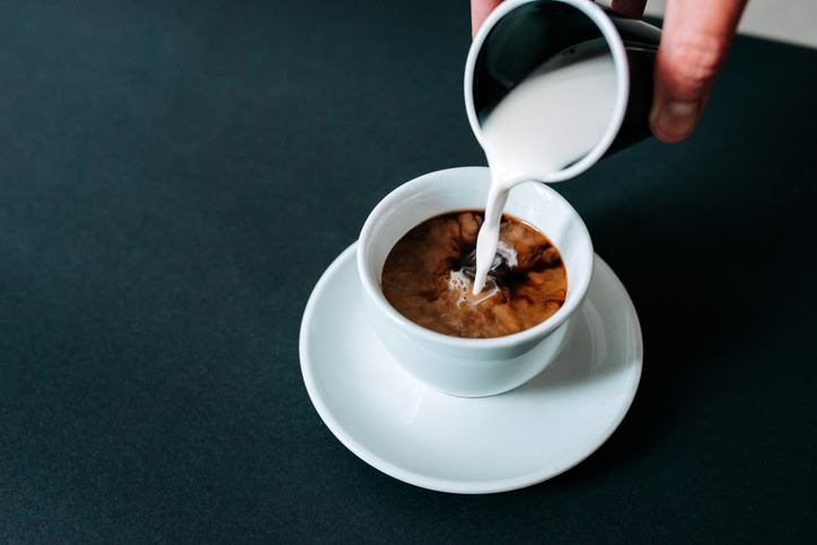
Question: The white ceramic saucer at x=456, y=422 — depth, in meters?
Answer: 0.496 meters, roughly.

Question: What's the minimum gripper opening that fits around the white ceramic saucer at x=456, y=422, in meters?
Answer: Just about 0.135 meters.

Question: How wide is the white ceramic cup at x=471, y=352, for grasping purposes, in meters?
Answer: Approximately 0.093 meters.

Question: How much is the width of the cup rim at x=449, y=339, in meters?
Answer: I'd estimate 0.090 meters.

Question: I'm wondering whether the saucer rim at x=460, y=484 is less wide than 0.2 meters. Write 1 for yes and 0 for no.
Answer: 1

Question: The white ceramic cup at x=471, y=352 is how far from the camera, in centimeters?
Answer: 45.8 centimeters, roughly.

